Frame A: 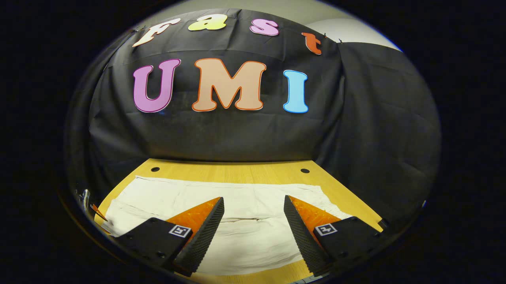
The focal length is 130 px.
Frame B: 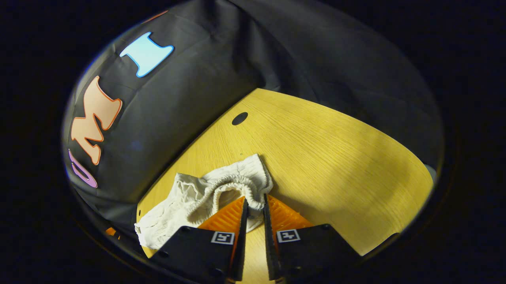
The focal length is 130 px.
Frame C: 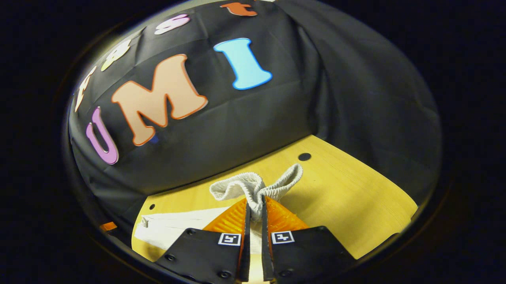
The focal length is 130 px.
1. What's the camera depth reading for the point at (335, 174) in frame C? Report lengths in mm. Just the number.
345
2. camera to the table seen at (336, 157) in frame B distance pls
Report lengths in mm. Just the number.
146
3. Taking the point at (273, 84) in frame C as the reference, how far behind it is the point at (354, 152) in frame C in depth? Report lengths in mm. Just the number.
209
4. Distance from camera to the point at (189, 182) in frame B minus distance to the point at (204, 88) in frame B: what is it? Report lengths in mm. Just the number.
-176
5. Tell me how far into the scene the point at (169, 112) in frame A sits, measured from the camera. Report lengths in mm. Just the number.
486
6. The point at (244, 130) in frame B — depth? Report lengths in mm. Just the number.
307
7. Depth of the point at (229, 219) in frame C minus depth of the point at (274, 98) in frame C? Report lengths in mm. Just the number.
-388
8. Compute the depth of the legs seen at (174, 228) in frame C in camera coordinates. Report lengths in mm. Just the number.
291
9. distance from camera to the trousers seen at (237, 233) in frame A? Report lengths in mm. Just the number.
272
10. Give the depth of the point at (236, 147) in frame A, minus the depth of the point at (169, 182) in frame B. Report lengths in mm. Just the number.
293
